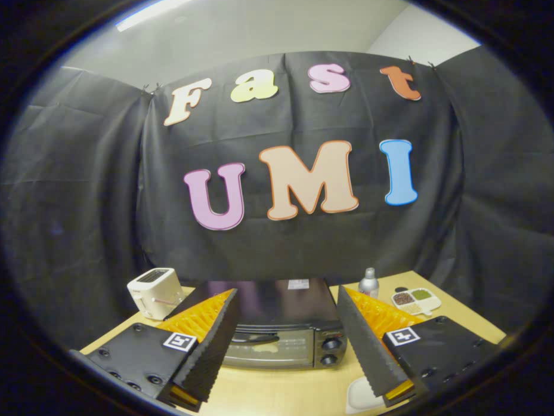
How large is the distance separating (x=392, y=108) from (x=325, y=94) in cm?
30.1

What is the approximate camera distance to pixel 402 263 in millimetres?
676

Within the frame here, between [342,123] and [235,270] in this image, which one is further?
[235,270]

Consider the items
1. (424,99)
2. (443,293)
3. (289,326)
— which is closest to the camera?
(289,326)

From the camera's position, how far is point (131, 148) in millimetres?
785

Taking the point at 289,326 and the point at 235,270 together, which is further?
the point at 235,270

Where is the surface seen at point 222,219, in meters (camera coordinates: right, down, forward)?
(-0.221, 0.051, 0.773)

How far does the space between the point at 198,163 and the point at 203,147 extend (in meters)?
0.081

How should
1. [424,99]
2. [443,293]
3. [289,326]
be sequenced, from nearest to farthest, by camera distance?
[289,326], [443,293], [424,99]

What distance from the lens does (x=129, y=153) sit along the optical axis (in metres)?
0.774

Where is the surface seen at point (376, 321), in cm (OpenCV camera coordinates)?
(5.4, 7.2, 7.9)

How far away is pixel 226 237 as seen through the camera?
0.777 meters

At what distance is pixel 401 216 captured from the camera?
66.1 cm

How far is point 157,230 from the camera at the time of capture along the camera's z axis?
84.2 cm

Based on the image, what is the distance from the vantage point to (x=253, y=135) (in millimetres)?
723

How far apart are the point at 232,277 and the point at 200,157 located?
61.4 centimetres

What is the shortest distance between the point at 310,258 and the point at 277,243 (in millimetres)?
146

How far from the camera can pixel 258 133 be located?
719mm

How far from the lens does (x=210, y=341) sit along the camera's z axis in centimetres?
6.9

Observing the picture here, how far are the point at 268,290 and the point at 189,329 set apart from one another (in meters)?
0.353

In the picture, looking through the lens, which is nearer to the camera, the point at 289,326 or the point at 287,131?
the point at 289,326

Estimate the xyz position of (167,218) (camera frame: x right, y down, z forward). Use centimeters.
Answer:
(-52.1, 5.4, 82.7)

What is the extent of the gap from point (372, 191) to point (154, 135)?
3.623ft
